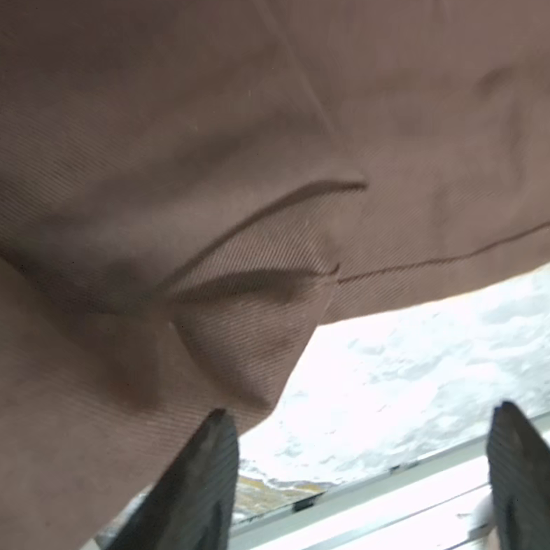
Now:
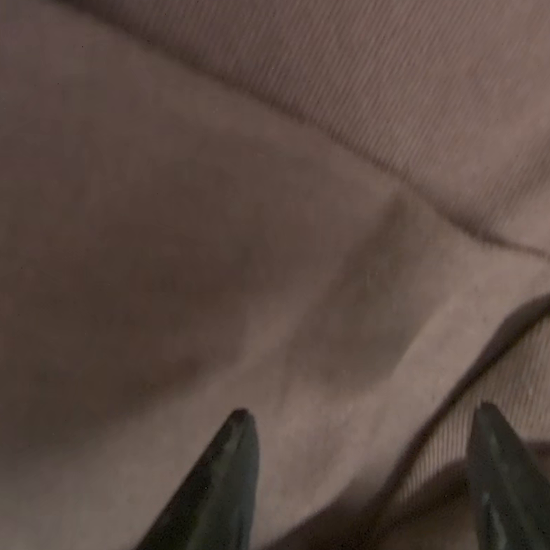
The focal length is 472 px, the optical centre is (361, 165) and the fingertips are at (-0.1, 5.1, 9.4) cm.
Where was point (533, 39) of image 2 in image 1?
[386, 14]
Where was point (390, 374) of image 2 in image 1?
[220, 167]
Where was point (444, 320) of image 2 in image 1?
[272, 150]
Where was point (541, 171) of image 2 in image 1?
[365, 90]
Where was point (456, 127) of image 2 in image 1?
[327, 34]
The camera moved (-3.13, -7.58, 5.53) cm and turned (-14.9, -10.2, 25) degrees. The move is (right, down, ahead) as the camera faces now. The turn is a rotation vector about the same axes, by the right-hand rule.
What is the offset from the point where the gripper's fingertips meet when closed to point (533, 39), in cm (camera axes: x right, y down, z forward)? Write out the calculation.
Same point in image 1: (386, 14)
Lens distortion: small
Without the rotation = (386, 14) rotated by (14.9, 10.2, -25) degrees = (372, -152)
Parallax in y = -152 - 39 = -191 px
Pixels from centre = -152 - 165 = -317 px
Depth = (focal length * move down - pixels from centre * move ahead) / parallax = (472 * (-7.58) - (-317) * 5.53) / (-191) = (-3577.76 - (-1753.01)) / (-191) = -1824.75 / (-191) = 9.6 cm
Right of the camera ~ 3.5 cm
Down from the camera ~ -2.4 cm
From the fingertips = (right, down, depth) - fingertips = (3.5, -2.4, 9.6) - (-0.1, 5.1, 9.4) = (3.6, -7.5, 0.2) cm
Between the fingers? no
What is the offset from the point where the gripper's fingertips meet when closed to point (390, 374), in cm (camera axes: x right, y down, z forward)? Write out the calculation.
Same point in image 1: (220, 167)
Lens distortion: small
Without the rotation = (220, 167) rotated by (14.9, 10.2, -25) degrees = (291, 89)
Parallax in y = 89 - 374 = -285 px
Pixels from centre = 89 - 165 = -76 px
Depth = (focal length * move down - pixels from centre * move ahead) / parallax = (472 * (-7.58) - (-76) * 5.53) / (-285) = (-3577.76 - (-420.28)) / (-285) = -3157.48 / (-285) = 11.1 cm
Right of the camera ~ 0.7 cm
Down from the camera ~ 4.6 cm
From the fingertips = (right, down, depth) - fingertips = (0.7, 4.6, 11.1) - (-0.1, 5.1, 9.4) = (0.8, -0.5, 1.7) cm
Between the fingers? no
